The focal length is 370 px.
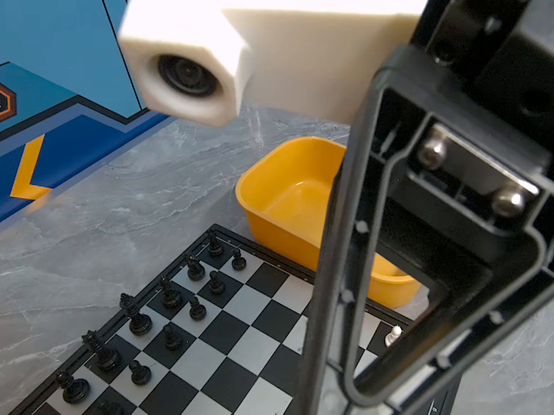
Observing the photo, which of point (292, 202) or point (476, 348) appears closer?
point (476, 348)

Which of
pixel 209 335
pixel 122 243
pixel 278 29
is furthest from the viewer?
pixel 122 243

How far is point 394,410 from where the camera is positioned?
77 mm

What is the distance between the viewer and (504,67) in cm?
8.0

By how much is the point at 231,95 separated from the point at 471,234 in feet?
0.270

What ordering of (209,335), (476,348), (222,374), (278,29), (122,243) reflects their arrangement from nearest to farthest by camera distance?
1. (476,348)
2. (278,29)
3. (222,374)
4. (209,335)
5. (122,243)

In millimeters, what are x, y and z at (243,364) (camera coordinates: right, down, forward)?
(-30, 135, 335)

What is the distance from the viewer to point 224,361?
0.339 m

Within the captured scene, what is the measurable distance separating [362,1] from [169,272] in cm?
36.6

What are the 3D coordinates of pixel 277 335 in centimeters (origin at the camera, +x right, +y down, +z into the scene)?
(0.2, 11.7, 35.3)

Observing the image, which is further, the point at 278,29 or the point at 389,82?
the point at 278,29

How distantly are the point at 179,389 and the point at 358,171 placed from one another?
305 mm

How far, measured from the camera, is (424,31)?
0.094 metres

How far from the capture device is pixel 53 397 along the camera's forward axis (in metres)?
0.333

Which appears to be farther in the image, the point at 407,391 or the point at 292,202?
the point at 292,202

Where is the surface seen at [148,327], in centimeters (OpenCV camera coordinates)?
(-12.1, 11.0, 37.1)

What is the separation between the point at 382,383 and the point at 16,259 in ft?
1.706

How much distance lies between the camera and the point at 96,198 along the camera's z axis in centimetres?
56.0

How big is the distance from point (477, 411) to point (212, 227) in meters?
0.340

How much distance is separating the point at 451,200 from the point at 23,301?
48.2cm

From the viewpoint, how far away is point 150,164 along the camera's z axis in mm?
611

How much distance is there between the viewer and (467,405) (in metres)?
0.304

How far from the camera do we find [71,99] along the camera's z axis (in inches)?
23.77
